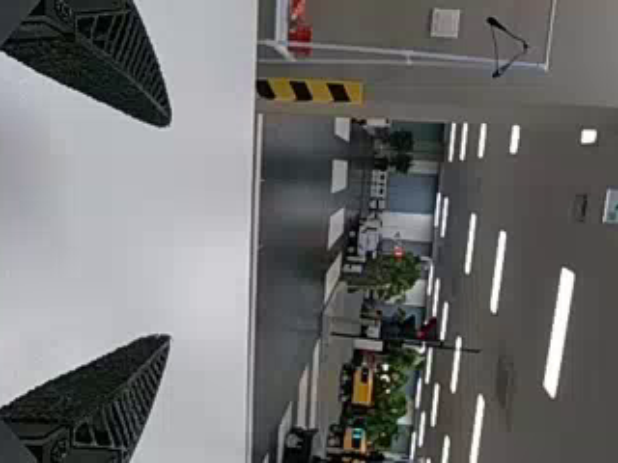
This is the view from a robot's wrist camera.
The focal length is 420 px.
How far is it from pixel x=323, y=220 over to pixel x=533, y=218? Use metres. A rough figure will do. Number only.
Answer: 2.85
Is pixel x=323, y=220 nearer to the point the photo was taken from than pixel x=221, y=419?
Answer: No
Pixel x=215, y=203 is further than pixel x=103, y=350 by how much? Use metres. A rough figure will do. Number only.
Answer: 0.16
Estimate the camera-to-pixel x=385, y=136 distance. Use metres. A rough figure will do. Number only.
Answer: 9.56
